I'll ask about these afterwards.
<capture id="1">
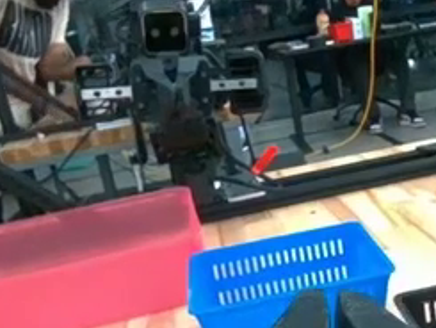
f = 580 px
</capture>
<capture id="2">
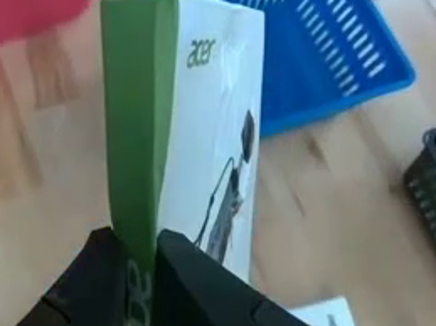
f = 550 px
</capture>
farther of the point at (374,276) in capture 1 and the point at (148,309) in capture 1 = the point at (148,309) in capture 1
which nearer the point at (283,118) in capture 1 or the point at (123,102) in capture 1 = the point at (123,102) in capture 1
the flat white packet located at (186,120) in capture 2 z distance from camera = 10.8 cm
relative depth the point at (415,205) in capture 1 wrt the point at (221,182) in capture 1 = -14.8 cm
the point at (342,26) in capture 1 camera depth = 351.2 cm
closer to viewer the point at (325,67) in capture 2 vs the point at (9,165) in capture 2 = the point at (9,165) in capture 2
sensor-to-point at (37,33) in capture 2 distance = 35.6 cm
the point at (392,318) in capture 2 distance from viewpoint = 35.4 cm
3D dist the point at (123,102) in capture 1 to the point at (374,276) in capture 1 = 32.1 cm
